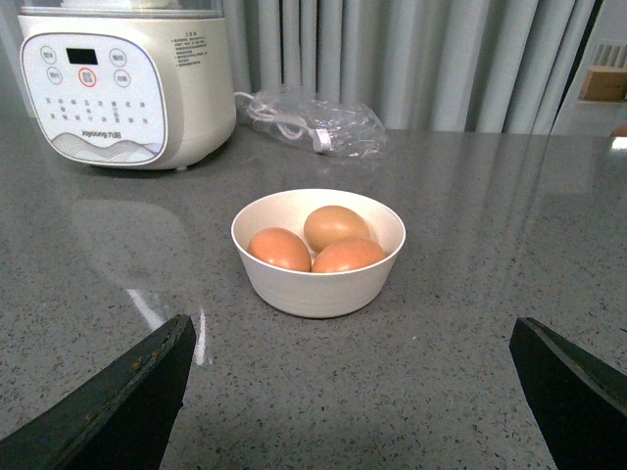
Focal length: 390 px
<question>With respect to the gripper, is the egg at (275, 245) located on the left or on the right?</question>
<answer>left</answer>
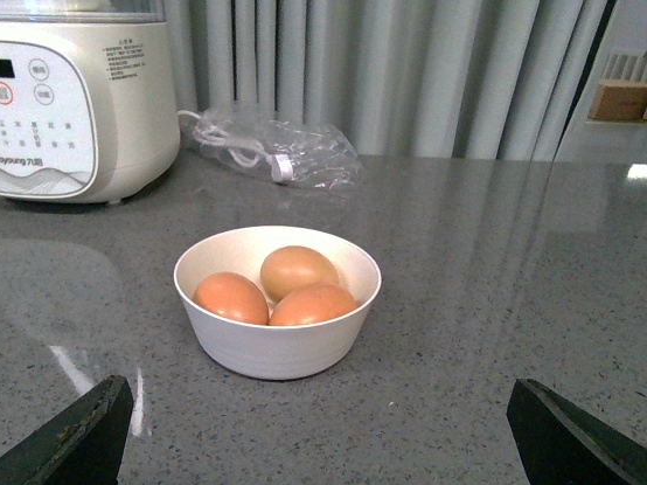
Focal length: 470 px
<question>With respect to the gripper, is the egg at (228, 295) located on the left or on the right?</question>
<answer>left</answer>
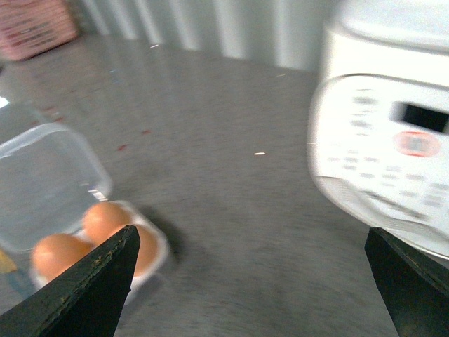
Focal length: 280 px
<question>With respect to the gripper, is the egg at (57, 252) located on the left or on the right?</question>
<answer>left</answer>
